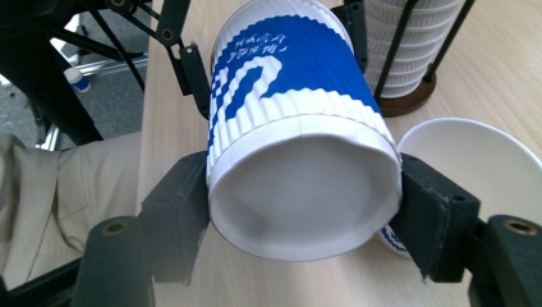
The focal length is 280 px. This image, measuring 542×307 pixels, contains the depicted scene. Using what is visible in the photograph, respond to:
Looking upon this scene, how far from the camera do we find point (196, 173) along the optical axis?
0.082 metres

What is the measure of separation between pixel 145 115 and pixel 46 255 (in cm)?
17.7

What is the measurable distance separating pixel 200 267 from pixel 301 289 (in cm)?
8.2

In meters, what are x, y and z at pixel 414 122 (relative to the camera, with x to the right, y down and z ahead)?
(0.143, -0.030, 0.275)

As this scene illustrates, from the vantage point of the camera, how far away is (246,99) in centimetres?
7.5

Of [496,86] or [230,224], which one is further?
[496,86]

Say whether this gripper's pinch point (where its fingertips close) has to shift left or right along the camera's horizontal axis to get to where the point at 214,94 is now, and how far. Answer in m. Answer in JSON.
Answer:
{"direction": "left", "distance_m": 0.027}

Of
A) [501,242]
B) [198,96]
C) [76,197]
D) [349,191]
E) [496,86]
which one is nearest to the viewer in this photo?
[501,242]

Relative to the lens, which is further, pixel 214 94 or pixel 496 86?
pixel 496 86

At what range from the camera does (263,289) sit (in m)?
0.211

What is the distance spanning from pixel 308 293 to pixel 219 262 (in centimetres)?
7.4

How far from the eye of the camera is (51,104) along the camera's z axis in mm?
419

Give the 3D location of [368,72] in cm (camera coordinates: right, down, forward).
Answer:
(9.1, -7.5, 25.7)

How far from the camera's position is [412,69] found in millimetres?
247

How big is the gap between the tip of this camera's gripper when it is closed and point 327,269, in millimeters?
137

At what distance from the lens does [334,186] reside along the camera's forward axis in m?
0.080

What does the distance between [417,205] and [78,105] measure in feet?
1.701

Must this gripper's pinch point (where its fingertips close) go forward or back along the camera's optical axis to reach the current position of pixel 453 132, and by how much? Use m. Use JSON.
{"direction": "forward", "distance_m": 0.063}

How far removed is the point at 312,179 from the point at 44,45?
423mm

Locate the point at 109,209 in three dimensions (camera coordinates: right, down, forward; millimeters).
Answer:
(-201, 70, 345)

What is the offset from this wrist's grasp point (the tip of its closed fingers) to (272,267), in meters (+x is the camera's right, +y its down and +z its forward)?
(-0.007, 0.084, 0.106)

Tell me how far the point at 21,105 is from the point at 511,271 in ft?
5.503

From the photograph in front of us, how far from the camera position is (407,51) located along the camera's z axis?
22.7 centimetres

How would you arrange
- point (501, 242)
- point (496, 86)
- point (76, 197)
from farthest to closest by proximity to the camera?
point (76, 197) → point (496, 86) → point (501, 242)

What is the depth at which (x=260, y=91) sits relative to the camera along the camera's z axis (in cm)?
7.4

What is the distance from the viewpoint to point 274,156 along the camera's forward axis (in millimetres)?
73

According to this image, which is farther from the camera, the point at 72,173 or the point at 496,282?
the point at 72,173
